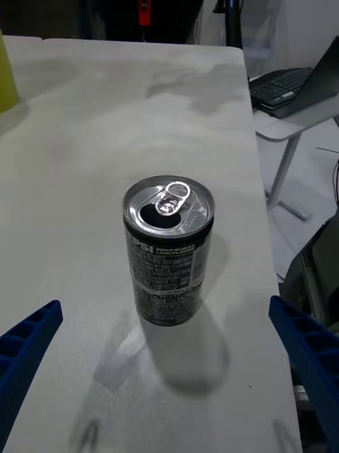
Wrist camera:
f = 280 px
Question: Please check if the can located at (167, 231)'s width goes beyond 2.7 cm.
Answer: Yes.

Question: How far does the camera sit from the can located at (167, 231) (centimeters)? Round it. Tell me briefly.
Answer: 14 cm, roughly.

